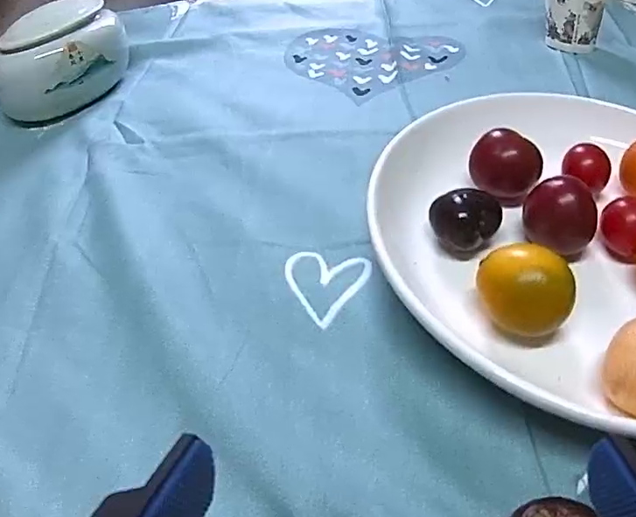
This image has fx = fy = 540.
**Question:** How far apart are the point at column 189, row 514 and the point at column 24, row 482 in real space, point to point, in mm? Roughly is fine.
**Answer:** 140mm

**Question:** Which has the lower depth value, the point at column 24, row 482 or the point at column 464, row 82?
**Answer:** the point at column 24, row 482

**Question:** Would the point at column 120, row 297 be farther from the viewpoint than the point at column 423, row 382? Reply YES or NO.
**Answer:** YES

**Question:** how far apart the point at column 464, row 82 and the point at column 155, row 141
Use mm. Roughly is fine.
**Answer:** 250mm

